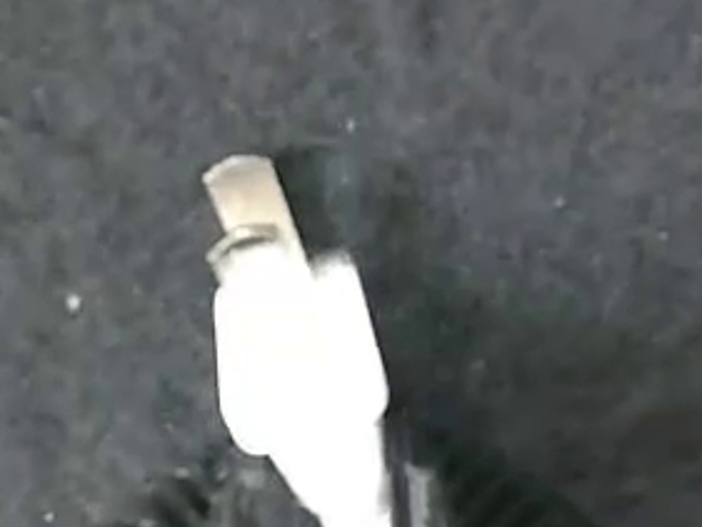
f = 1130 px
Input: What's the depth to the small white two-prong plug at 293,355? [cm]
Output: 10.4 centimeters
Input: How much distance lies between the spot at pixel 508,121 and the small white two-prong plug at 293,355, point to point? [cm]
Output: 2.9 centimeters
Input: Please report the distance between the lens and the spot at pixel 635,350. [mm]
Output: 114 millimeters
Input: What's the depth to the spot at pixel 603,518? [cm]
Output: 12.3 centimeters
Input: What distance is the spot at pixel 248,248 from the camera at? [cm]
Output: 10.7 centimeters
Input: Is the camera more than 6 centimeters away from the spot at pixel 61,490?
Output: yep
